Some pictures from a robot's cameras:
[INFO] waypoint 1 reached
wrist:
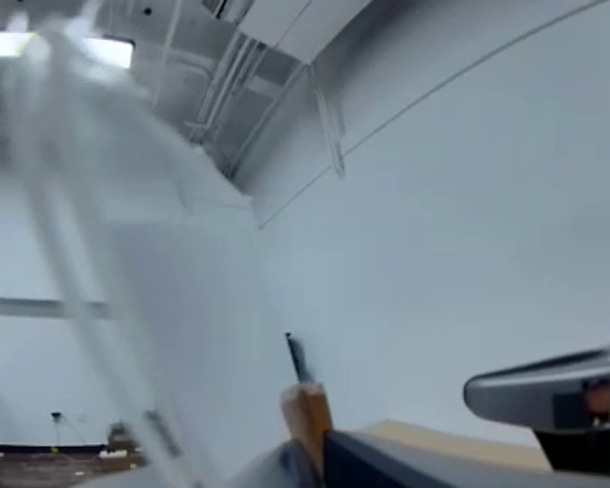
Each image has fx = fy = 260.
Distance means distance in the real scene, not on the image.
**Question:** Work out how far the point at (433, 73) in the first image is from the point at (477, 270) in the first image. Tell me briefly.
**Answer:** Estimated: 88 cm.

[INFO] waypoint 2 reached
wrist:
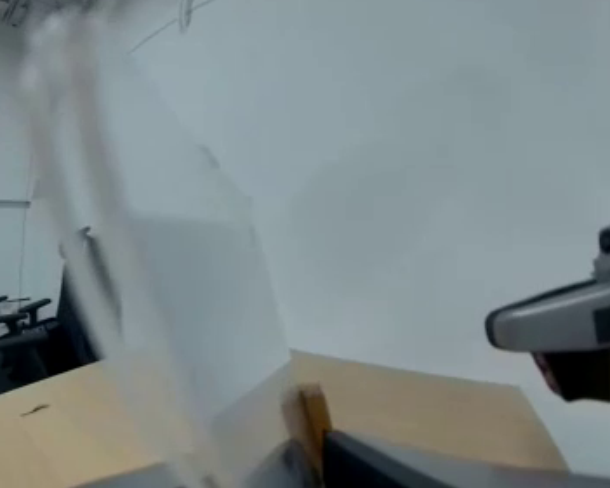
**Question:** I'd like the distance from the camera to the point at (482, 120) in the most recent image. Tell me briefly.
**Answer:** Roughly 55 cm from the viewpoint.

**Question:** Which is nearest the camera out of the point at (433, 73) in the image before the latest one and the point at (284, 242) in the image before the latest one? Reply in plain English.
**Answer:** The point at (433, 73) in the image before the latest one, I think.

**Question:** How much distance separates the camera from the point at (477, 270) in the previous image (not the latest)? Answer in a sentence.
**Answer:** Its depth is about 79 cm.

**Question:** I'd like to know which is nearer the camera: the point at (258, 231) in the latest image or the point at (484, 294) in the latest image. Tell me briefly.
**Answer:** Should be the point at (484, 294) in the latest image.

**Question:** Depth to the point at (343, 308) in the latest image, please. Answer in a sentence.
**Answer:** The camera is 65 cm from the point at (343, 308) in the latest image.

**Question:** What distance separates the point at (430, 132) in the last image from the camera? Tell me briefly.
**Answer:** Maybe 60 cm.

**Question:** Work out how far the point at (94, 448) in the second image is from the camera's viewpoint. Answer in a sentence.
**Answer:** It's about 25 cm away.

